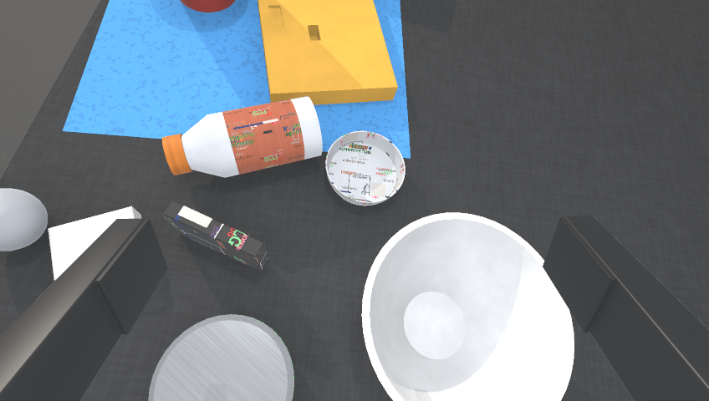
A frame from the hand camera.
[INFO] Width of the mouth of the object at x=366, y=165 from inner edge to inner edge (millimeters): 67 mm
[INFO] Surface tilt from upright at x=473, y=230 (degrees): 23°
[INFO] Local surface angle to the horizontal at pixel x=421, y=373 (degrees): 55°
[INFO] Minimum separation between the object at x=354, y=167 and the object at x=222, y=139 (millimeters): 5 mm
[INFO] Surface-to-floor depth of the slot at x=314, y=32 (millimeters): 13 mm
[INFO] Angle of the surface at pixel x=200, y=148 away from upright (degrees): 51°
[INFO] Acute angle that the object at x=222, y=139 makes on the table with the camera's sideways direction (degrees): 20°
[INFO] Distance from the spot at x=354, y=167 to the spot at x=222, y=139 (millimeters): 114 mm
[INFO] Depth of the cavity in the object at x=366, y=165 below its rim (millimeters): 14 mm
